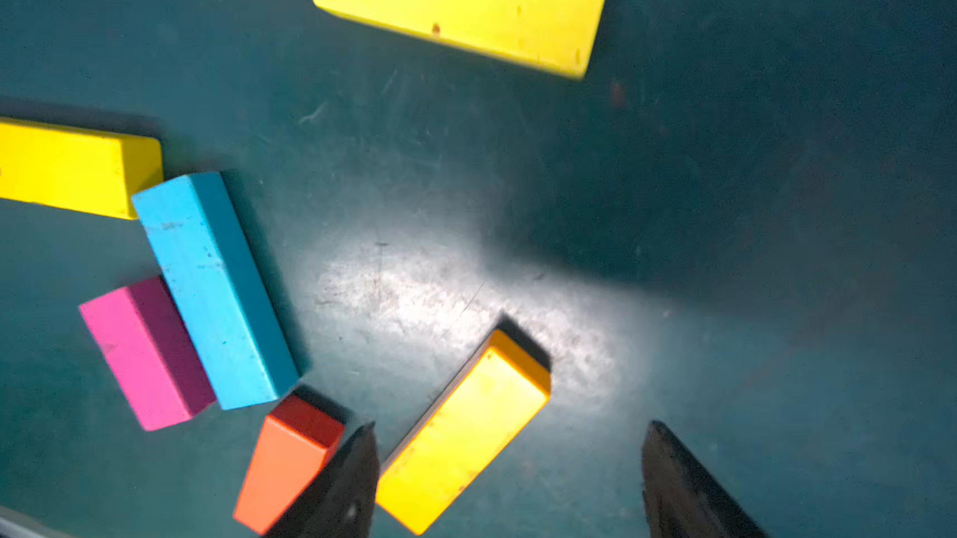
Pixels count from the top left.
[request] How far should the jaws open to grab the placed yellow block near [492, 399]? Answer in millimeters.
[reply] 30
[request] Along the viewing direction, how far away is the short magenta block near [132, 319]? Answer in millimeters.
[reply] 158
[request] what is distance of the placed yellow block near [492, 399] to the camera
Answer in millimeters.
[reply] 140
